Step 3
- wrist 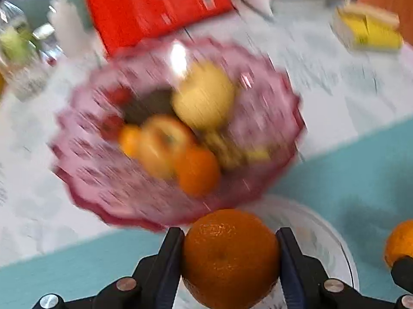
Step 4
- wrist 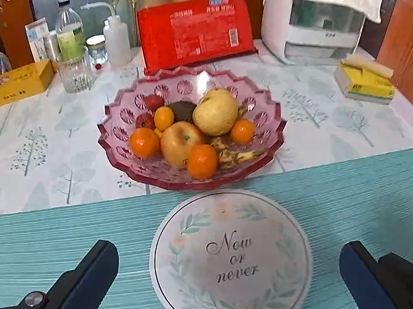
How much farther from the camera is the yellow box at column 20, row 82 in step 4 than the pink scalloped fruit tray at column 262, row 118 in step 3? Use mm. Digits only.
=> 184
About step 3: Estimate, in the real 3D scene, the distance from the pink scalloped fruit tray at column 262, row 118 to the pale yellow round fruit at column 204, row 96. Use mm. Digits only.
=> 81
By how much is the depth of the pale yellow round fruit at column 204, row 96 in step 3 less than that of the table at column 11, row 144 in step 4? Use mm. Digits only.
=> 161
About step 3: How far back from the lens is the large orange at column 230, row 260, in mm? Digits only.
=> 99
